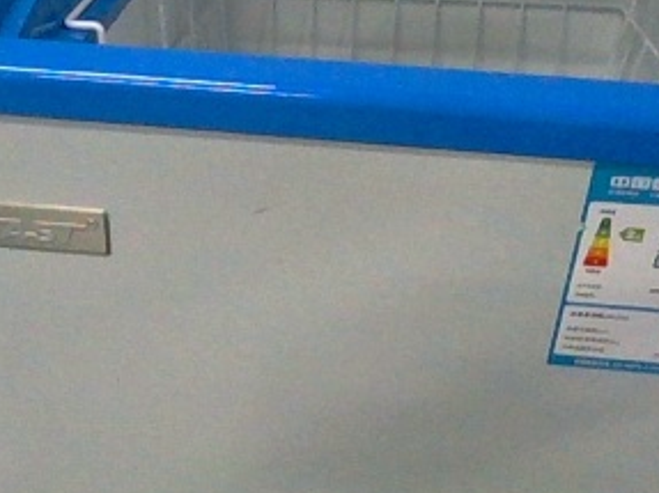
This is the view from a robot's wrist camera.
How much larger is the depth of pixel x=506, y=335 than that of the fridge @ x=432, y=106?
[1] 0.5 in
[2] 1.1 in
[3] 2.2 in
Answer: [3] 2.2 in
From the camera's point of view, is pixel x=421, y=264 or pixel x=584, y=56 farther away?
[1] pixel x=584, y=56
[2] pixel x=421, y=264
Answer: [1] pixel x=584, y=56
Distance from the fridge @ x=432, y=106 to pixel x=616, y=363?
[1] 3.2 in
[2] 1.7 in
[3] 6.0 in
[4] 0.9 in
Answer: [3] 6.0 in
